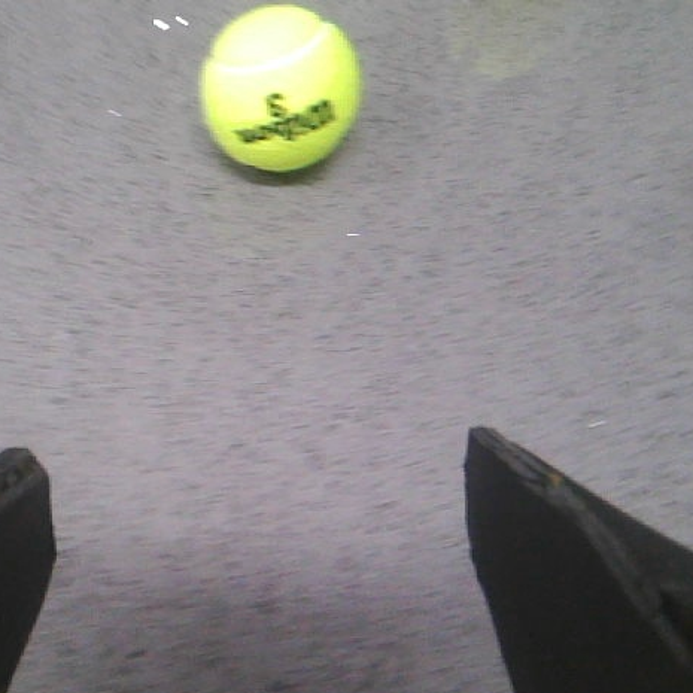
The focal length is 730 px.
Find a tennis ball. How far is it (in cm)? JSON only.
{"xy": [279, 82], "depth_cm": 28.4}
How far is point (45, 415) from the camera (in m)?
0.26
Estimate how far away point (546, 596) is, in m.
0.09
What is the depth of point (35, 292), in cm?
28.8
